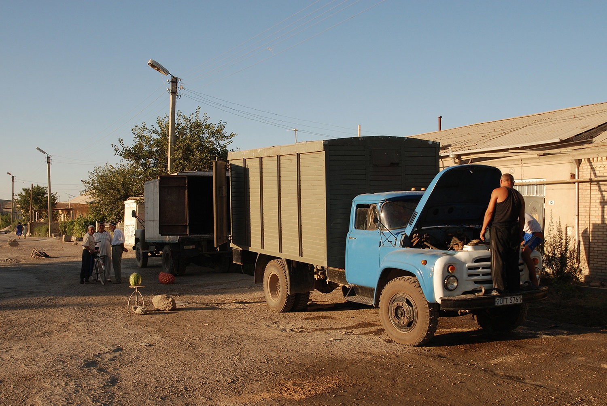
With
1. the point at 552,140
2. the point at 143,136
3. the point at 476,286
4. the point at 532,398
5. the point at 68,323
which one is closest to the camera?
the point at 532,398

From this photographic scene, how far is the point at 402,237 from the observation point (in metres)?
7.17

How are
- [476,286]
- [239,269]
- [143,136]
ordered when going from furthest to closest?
[143,136] > [239,269] > [476,286]

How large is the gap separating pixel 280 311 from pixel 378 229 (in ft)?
10.2

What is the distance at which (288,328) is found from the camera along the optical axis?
8125 mm

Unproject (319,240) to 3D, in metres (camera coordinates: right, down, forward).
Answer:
(0.26, 0.61, 8.24)

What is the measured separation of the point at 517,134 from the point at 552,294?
647 centimetres

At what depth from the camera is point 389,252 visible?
707 centimetres

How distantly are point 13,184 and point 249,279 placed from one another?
78.1 metres

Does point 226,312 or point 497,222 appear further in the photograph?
point 226,312

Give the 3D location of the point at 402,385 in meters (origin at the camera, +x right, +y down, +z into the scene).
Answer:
(1.03, 1.89, 5.21)

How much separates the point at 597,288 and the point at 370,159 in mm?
6468

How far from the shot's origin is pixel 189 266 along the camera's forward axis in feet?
63.2

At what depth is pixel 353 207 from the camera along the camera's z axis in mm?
7934

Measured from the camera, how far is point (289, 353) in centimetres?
657

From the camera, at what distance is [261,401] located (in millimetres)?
4859

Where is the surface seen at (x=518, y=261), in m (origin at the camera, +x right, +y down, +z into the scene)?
(2.90, 0.78, 6.77)

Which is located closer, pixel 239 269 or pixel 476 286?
pixel 476 286

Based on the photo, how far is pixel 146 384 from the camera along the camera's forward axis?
540 centimetres

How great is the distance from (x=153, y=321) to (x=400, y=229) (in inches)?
182

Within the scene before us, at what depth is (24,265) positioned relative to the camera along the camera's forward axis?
19953 mm

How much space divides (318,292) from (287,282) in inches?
112

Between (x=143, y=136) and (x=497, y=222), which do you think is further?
(x=143, y=136)
